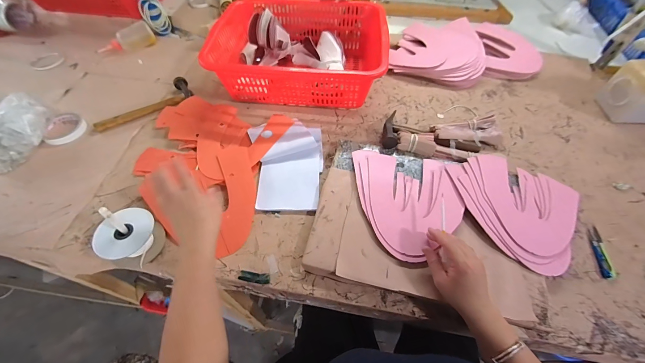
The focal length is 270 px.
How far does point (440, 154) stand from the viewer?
1.977 feet

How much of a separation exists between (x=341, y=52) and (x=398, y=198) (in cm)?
43.2

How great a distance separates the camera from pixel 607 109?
26.76 inches

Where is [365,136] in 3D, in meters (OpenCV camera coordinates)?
(0.103, -0.110, 0.654)

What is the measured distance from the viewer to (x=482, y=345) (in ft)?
1.254

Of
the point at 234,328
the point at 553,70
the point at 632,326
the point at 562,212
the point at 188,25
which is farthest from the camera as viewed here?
the point at 234,328

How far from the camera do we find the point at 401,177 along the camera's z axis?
55.8cm

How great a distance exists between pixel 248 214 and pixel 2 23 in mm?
1006

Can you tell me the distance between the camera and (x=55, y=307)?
1047mm

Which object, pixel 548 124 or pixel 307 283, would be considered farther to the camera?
pixel 548 124

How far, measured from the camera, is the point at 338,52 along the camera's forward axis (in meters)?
0.713

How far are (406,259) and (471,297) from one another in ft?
0.348

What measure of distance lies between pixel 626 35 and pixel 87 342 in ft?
6.352

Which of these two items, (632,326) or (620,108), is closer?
(632,326)

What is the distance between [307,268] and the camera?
46.1 cm

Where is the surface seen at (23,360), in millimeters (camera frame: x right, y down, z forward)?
(-1047, 626, 946)

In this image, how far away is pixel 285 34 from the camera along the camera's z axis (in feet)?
2.388

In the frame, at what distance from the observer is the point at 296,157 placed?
1.970 ft

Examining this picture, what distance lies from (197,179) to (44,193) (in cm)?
30.4

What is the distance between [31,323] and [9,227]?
0.852 meters

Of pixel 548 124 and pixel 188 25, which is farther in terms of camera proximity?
pixel 188 25

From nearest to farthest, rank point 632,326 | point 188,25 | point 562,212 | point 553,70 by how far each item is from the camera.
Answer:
point 632,326
point 562,212
point 553,70
point 188,25

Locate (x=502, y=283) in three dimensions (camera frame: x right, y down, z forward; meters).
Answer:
(0.291, 0.164, 0.436)
